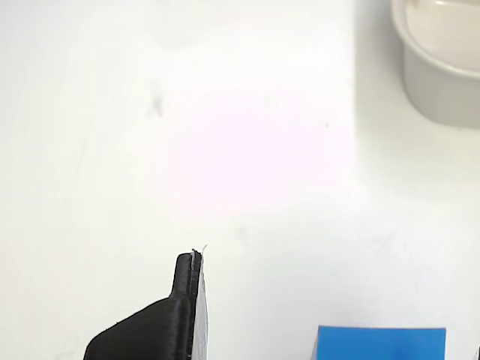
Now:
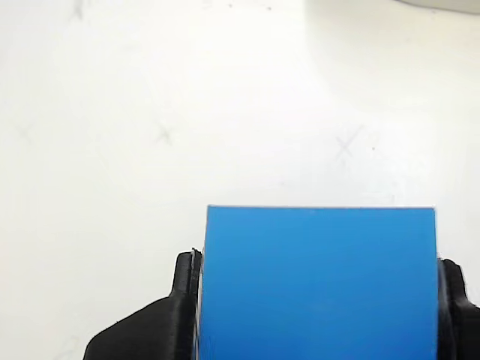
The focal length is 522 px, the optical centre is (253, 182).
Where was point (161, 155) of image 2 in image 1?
[240, 251]
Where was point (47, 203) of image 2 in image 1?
[144, 282]
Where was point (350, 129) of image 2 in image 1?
[386, 237]
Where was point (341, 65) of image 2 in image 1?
[382, 183]
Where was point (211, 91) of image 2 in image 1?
[280, 200]
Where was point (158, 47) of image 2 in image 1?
[236, 157]
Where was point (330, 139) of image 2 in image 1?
[370, 245]
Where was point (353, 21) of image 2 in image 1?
[394, 143]
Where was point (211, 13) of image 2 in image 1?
[280, 130]
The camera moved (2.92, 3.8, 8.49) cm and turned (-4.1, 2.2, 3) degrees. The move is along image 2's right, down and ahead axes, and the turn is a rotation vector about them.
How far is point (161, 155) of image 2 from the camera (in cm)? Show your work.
Match in image 1: (240, 251)
Lens distortion: small
Corrected for the turn = (240, 251) rotated by (4.1, -2.2, -3) degrees = (223, 214)
Shift in x = 223 - 161 = 62 px
Pixels from centre = 223 - 253 = -30 px
Depth = (focal length * move right - pixels from centre * move ahead) / shift = (522 * 2.92 - (-30) * 8.49) / 62 = (1524.24 - (-254.7)) / 62 = 1778.94 / 62 = 28.7 cm
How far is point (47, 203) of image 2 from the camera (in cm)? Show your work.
Match in image 1: (144, 282)
Lens distortion: too large to triangulate
Depth by eye ≈ 27.5 cm
